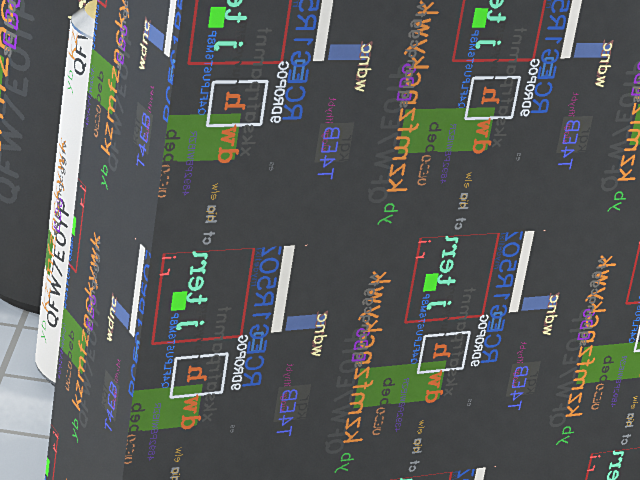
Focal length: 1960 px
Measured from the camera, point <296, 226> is 21.0 inches away.
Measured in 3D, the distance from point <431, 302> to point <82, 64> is 5.9 inches.
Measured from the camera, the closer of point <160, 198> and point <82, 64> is point <160, 198>.
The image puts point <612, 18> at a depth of 21.9 inches.
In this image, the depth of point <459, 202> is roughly 21.9 inches.
